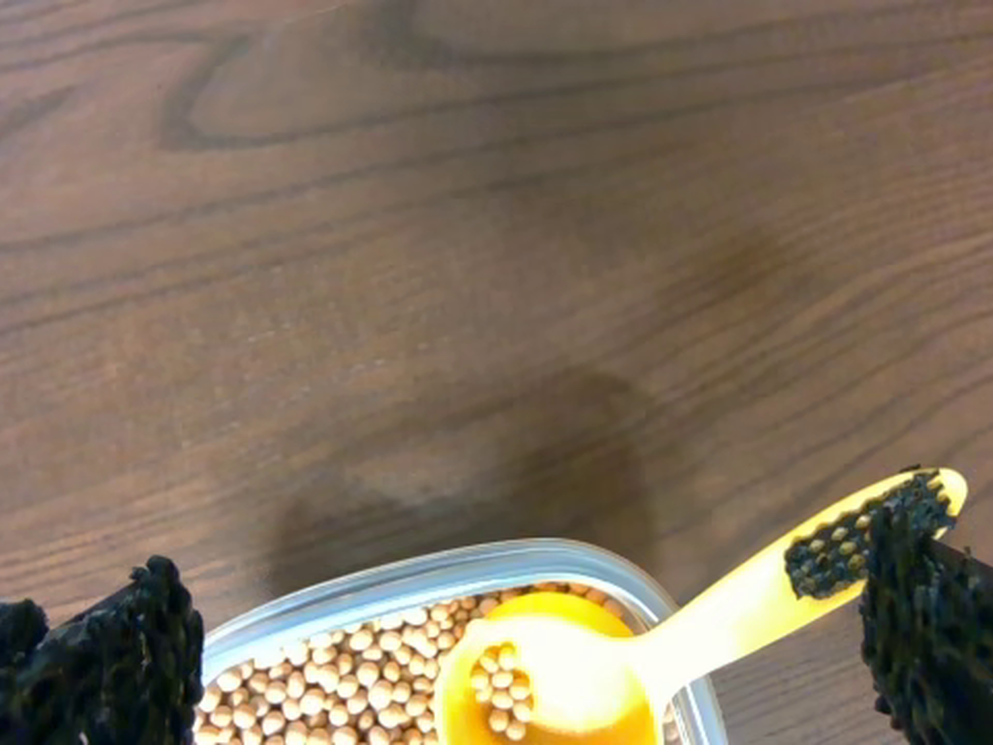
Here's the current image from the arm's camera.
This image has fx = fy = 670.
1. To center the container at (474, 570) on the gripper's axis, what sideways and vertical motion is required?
Left by 0.9 centimeters, then down by 5.5 centimeters.
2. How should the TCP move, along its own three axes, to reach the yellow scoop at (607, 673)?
Right by 2.7 centimeters, then down by 7.7 centimeters, then forward by 5.7 centimeters.
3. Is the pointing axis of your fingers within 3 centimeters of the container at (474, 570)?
Nope.
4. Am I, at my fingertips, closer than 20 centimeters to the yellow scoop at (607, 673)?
Yep.
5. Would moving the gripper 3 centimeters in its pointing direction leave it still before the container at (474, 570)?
Yep.
